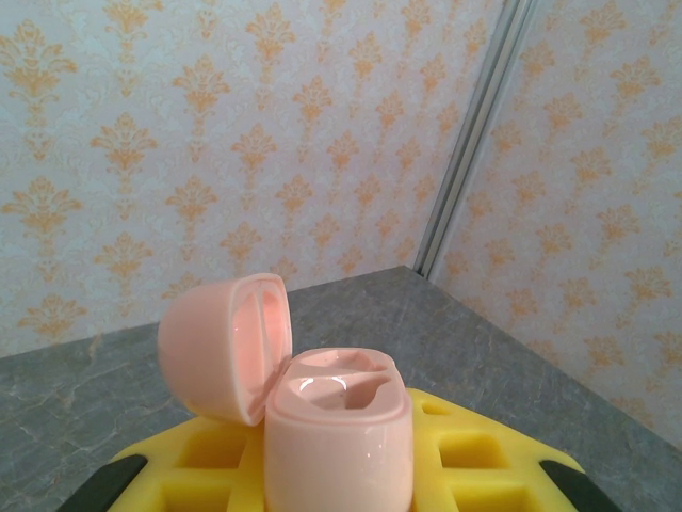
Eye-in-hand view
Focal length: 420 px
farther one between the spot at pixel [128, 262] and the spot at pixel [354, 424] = the spot at pixel [128, 262]
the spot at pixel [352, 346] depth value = 56.4 centimetres
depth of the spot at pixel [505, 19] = 65.4 centimetres
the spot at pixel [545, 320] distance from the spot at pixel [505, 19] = 48.9 centimetres
